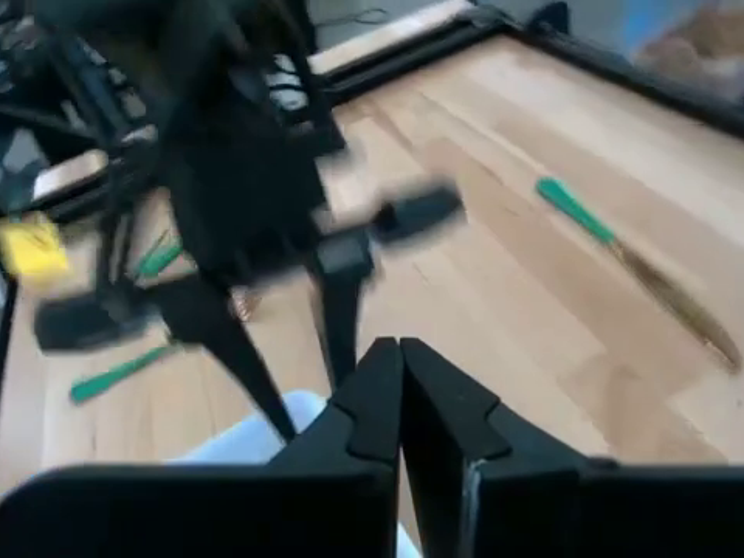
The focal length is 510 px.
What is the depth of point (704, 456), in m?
0.292
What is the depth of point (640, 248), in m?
0.405
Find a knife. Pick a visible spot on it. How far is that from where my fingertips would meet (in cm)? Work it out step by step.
Where the fingertips would meet: pixel (404, 365), depth ~ 10.9 cm
Knife: pixel (661, 285), depth ~ 37.6 cm
Forward = object depth - fingertip depth = 37.6 - 10.9 = 26.7 cm
Right of the fingertips ~ 21.8 cm
Down from the fingertips ~ -1.4 cm
Total distance = sqrt(forward**2 + right**2 + down**2) = sqrt(26.7**2 + 21.8**2 + (-1.4)**2) = 34.5 cm
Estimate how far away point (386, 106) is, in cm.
66.4
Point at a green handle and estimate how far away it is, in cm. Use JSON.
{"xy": [551, 188], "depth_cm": 47.4}
